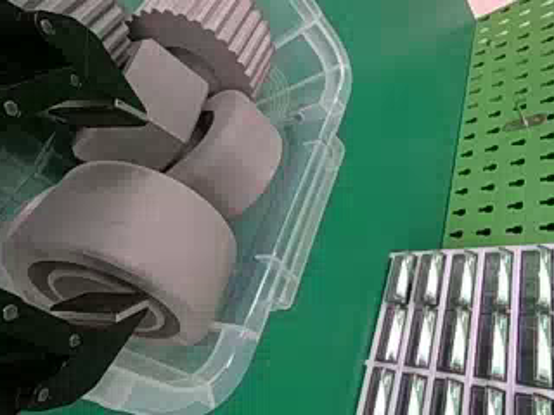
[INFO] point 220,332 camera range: 20.4 centimeters.
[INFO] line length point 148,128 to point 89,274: 10.2 centimeters.
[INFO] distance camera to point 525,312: 38.2 centimeters.
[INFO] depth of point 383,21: 64.8 centimeters.
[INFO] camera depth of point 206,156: 23.9 centimeters.
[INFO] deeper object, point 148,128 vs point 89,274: Point 148,128.
